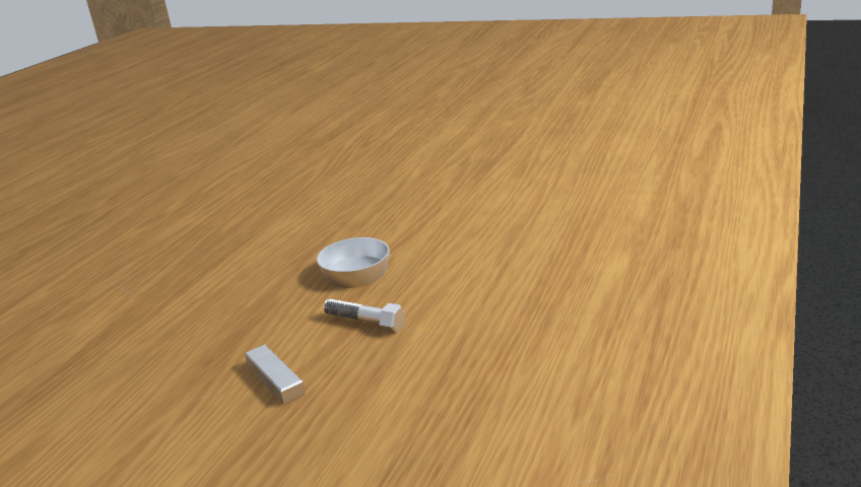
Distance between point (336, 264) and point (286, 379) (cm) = 15
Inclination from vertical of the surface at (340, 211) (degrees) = 90
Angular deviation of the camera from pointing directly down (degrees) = 63
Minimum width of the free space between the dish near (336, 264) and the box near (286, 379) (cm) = 8
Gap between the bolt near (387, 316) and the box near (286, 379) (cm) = 5
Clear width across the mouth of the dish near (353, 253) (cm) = 5
